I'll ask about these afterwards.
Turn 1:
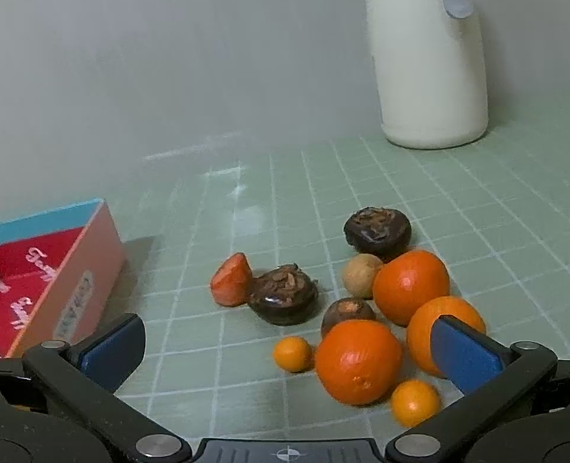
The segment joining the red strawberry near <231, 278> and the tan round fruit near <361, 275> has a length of 3.3 inches.
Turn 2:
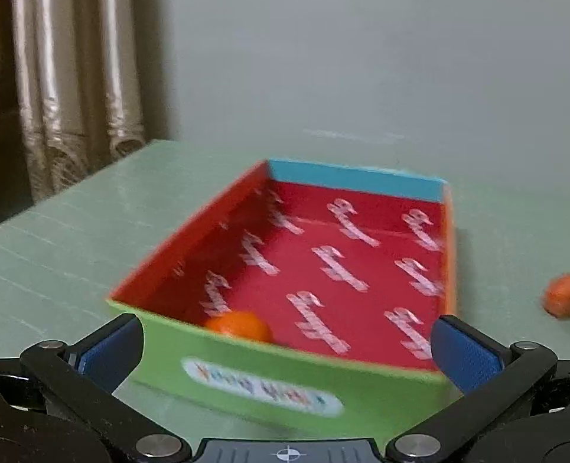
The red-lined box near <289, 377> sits 7.4 inches from the camera.
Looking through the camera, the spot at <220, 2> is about 24.6 inches away.
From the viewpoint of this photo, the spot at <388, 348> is 10.5 inches away.
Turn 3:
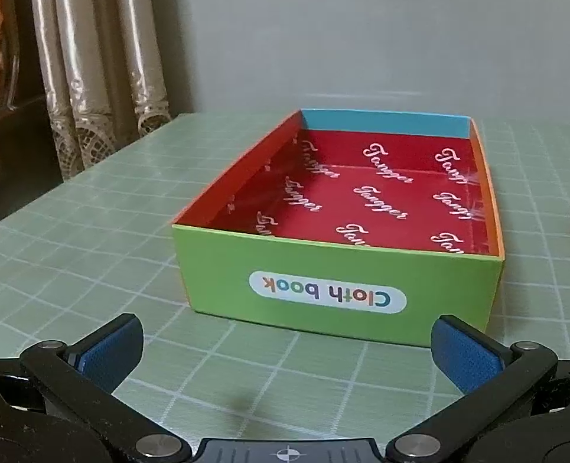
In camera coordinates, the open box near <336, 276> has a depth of 8.2 inches.
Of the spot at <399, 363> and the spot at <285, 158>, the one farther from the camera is the spot at <285, 158>.
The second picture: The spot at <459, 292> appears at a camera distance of 12.7 inches.
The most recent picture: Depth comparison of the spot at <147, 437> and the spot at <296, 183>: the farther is the spot at <296, 183>.
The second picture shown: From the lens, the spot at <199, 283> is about 12.3 inches away.
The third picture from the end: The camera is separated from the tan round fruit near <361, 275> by 10.2 inches.
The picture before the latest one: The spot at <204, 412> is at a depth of 8.7 inches.
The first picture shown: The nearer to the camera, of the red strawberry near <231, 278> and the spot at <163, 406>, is the spot at <163, 406>.
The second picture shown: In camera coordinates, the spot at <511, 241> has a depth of 15.3 inches.
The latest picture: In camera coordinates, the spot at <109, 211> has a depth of 15.6 inches.
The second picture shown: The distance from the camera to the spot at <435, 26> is 20.8 inches.
